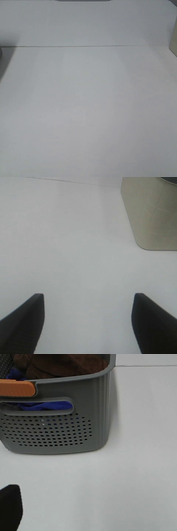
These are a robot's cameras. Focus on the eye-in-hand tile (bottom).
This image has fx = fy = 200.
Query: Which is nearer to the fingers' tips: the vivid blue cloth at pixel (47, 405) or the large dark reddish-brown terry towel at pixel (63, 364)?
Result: the vivid blue cloth
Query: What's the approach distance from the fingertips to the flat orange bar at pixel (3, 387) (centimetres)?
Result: around 20.6 centimeters
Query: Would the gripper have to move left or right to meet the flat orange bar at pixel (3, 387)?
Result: left
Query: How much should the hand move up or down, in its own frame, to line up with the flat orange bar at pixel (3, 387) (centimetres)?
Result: up by 4.3 centimeters
